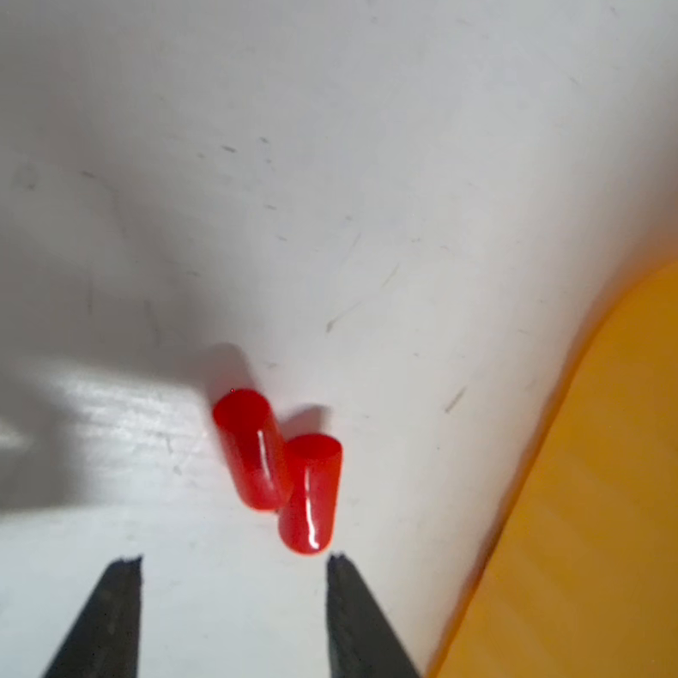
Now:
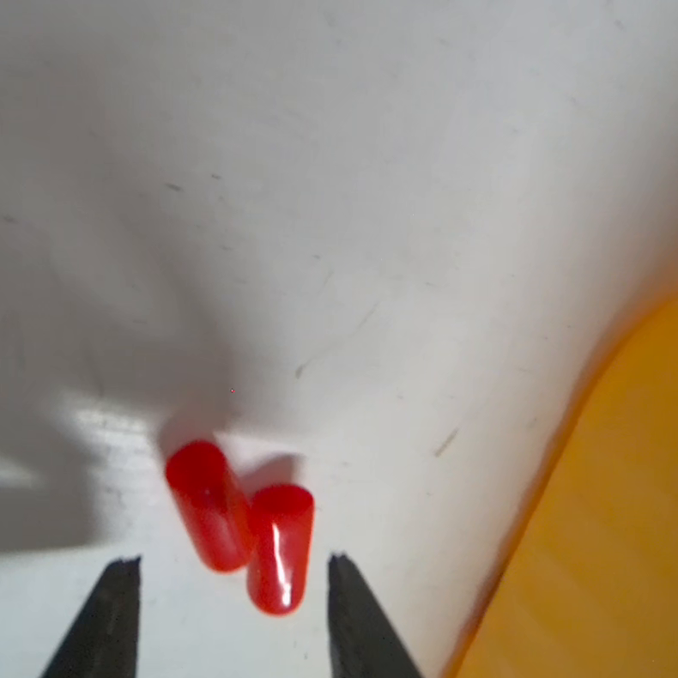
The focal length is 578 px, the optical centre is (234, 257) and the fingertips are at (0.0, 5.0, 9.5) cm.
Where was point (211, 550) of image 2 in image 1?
[252, 490]
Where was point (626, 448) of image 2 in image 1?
[616, 407]
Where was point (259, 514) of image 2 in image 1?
[293, 459]
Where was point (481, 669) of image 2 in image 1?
[484, 618]
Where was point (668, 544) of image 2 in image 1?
[657, 486]
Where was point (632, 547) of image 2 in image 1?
[624, 492]
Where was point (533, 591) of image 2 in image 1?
[534, 541]
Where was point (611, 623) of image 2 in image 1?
[606, 562]
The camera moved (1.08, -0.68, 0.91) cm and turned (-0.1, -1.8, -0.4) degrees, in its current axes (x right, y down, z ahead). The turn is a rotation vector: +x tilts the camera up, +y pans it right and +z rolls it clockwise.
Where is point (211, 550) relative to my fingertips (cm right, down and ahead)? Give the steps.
Match in image 1: (252, 490)
Lens distortion: small
Without the rotation = (252, 490) rotated by (0.1, 1.8, 0.4) degrees = (269, 489)
Shift in y = 489 - 550 = -61 px
Pixels from centre = 489 - 257 = 232 px
Depth = (focal length * move down - pixels from centre * move ahead) / shift = (578 * (-0.68) - 232 * 0.91) / (-61) = (-393.04 - 211.12) / (-61) = -604.16 / (-61) = 9.9 cm
Right of the camera ~ -0.4 cm
Down from the camera ~ 4.7 cm
From the fingertips = (right, down, depth) - fingertips = (-0.4, 4.7, 9.9) - (0.0, 5.0, 9.5) = (-0.4, -0.3, 0.4) cm
Between the fingers? yes
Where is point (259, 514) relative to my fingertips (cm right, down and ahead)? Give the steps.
Match in image 1: (293, 459)
Lens distortion: small
Without the rotation = (293, 459) rotated by (0.1, 1.8, 0.4) degrees = (310, 459)
Shift in y = 459 - 514 = -55 px
Pixels from centre = 459 - 257 = 202 px
Depth = (focal length * move down - pixels from centre * move ahead) / shift = (578 * (-0.68) - 202 * 0.91) / (-55) = (-393.04 - 183.82) / (-55) = -576.86 / (-55) = 10.5 cm
Right of the camera ~ 0.5 cm
Down from the camera ~ 4.4 cm
From the fingertips = (right, down, depth) - fingertips = (0.5, 4.4, 10.5) - (0.0, 5.0, 9.5) = (0.5, -0.6, 1.0) cm
Between the fingers? maybe
